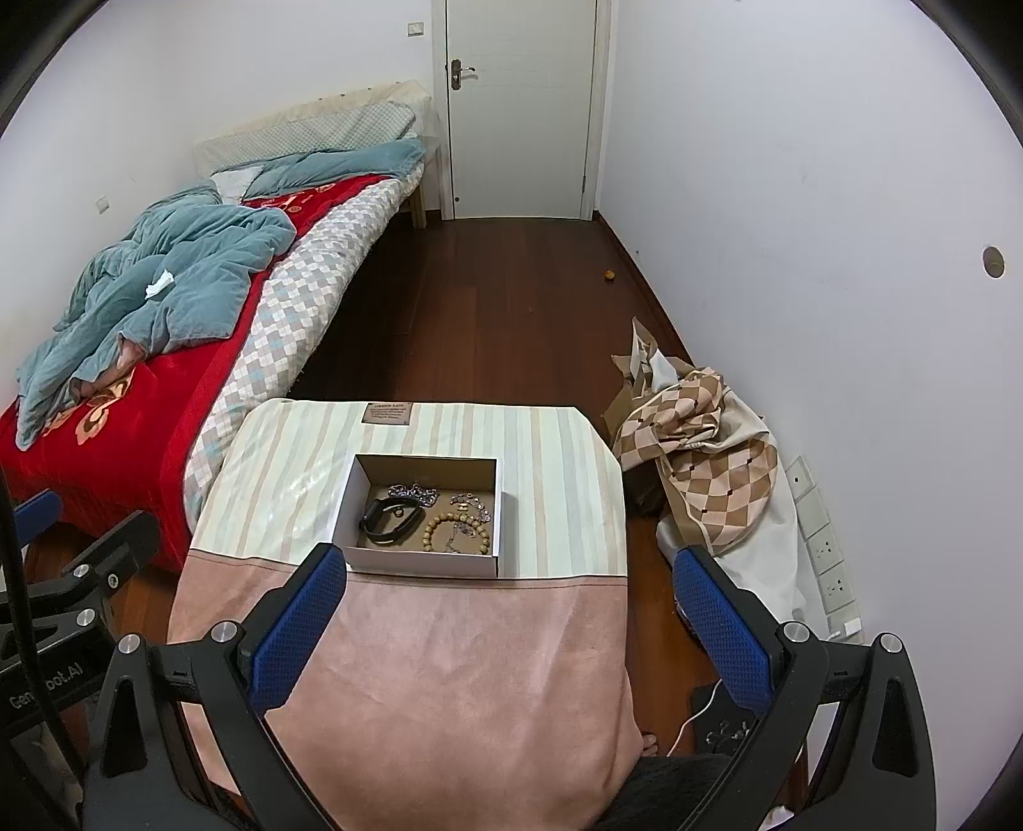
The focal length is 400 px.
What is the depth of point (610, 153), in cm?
172.0
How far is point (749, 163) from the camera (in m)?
0.700
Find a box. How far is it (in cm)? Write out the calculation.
Position in the image: (371, 474)
Edge pixels: (415, 576), (420, 456)
Apparent size = sqrt((420 - 415)**2 + (576 - 456)**2) = 120 px
Physical size ~ 14.0 cm
Depth = focal length * physical size / apparent size = 400 * 14.0 / 120 = 46.7 cm
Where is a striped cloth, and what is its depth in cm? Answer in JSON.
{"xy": [272, 503], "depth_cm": 47.7}
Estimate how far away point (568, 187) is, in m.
2.039
